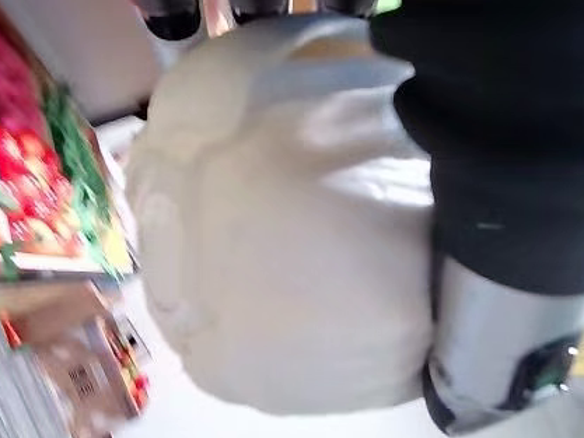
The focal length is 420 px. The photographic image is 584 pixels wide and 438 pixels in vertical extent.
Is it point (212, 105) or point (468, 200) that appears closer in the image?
point (468, 200)

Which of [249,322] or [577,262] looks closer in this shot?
[577,262]

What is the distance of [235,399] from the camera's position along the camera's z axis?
0.313 ft

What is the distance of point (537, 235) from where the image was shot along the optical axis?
0.194 feet

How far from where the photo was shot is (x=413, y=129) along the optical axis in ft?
0.208

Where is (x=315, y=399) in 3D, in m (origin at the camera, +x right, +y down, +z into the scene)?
(0.005, 0.039, 0.091)

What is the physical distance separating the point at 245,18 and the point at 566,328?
9.5 centimetres

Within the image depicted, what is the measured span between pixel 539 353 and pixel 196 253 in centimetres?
6.6

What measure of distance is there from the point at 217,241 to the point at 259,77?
0.034 m

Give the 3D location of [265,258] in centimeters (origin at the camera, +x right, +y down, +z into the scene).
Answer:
(-0.5, 0.8, 8.1)

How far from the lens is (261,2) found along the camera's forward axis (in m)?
0.097

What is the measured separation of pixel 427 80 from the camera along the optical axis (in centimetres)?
5.9

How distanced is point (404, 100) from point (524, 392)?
0.194ft

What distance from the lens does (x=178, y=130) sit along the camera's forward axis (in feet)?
0.297

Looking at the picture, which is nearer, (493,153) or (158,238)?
(493,153)

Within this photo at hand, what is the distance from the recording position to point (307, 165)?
0.078 m

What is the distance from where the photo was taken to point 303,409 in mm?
94

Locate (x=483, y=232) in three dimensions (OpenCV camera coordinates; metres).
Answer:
(0.029, 0.002, 0.062)

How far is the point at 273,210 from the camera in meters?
0.079
